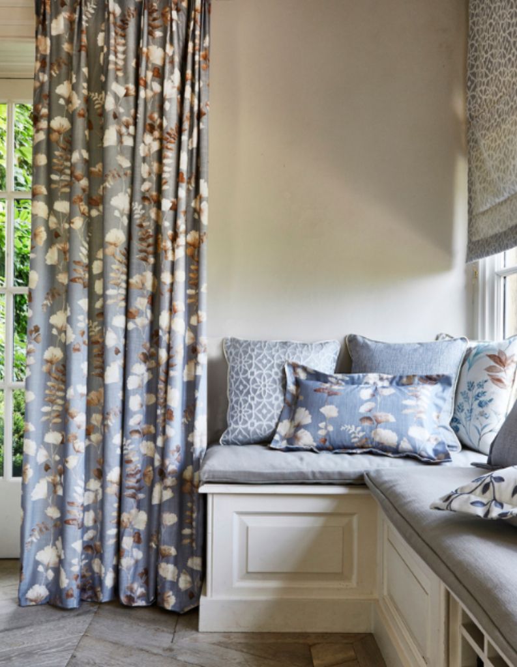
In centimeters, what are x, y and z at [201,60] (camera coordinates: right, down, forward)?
(-22, -106, 214)

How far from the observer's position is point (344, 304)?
7.82ft

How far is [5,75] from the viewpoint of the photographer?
249 cm

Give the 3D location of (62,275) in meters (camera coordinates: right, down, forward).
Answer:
(-0.77, -0.23, 2.16)

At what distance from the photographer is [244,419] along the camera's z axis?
2.14 metres

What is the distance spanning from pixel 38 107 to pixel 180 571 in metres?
1.85

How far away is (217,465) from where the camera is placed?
185 cm

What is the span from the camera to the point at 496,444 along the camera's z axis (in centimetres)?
162

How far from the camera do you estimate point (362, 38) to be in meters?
2.38

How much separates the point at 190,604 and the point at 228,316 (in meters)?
1.12

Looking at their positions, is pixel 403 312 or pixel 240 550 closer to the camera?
pixel 240 550

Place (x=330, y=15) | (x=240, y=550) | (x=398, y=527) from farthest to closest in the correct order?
(x=330, y=15)
(x=240, y=550)
(x=398, y=527)

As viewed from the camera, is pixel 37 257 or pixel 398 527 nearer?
pixel 398 527

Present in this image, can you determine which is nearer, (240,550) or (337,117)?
(240,550)

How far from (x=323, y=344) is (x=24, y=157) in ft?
5.26

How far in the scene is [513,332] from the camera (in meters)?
2.28

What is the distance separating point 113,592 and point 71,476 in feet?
1.55

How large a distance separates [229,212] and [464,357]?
44.8 inches

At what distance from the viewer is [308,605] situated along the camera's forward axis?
1.87 meters

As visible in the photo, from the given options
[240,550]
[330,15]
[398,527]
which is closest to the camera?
[398,527]

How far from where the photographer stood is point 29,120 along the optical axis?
2514 mm

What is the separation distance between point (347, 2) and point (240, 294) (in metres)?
1.35

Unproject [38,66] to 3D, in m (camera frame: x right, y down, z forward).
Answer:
(-0.85, -1.03, 2.13)
